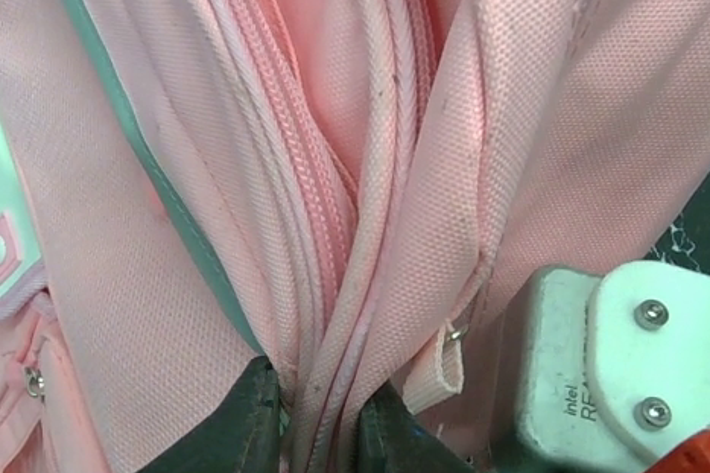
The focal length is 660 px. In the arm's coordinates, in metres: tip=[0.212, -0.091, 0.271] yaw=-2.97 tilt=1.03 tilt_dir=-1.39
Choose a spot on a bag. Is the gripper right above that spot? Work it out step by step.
Bag: at (257, 136)
Going straight down, the gripper lands at: (318, 373)
Gap right in the image ≈ -0.011 m
Gap up in the image ≈ 0.047 m
Image right, in the arm's axes = (cos(yaw), sin(yaw)) = (cos(-2.97), sin(-2.97)) = (-0.985, -0.171)
Image up, in the arm's axes = (-sin(yaw), cos(yaw)) = (0.171, -0.985)
Move = gap right × image right + gap up × image up = -0.011 × (-0.985, -0.171) + 0.047 × (0.171, -0.985) = (0.019, -0.044) m
Target = tip + move = (0.212, -0.091) + (0.019, -0.044) = (0.231, -0.135) m
Distance to move = √(0.019² + (-0.044)²) = 0.048 m
Lined up (within 0.02 m)? 0.048 ≥ 0.02, so no
